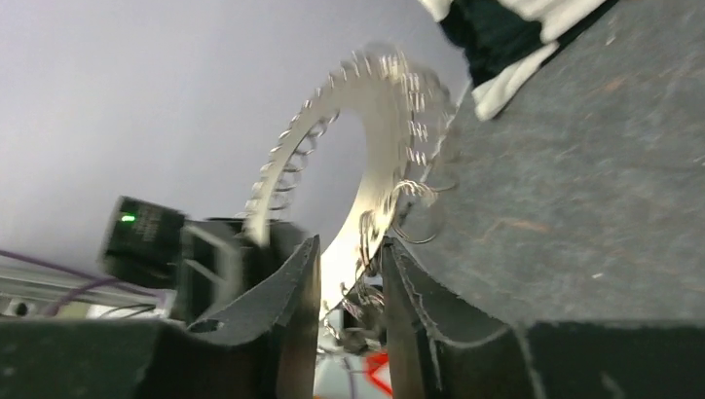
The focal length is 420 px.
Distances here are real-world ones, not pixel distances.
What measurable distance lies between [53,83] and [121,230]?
18.19 inches

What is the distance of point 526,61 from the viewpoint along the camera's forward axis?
0.55 m

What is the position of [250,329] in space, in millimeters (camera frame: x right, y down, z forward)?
(-17, 22, 72)

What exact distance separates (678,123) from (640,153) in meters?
0.04

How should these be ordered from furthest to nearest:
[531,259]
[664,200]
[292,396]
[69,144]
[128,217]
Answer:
[69,144]
[531,259]
[664,200]
[128,217]
[292,396]

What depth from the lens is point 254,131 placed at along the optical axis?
0.73 meters

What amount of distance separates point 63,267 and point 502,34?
819mm

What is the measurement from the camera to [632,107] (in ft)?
1.34

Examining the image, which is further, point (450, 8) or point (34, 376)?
point (450, 8)

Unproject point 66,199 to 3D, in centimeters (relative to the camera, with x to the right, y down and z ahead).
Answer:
(-48.0, -0.1, 70.6)

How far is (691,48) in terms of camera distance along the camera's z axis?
36.9 centimetres

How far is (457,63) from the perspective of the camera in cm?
74.2

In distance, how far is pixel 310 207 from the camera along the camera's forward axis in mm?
812

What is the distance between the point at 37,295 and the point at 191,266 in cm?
64.1

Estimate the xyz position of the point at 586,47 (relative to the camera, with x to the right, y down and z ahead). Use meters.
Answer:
(0.270, -0.176, 0.478)

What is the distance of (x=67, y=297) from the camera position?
730mm

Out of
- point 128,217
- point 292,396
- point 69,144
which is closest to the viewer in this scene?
point 292,396

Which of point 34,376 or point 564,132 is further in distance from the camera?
point 564,132

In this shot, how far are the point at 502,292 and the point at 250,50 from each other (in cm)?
51.7

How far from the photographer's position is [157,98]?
67.1 centimetres

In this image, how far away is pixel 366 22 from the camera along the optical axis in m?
0.69

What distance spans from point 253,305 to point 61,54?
0.71 meters

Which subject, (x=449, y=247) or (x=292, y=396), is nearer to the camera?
(x=292, y=396)
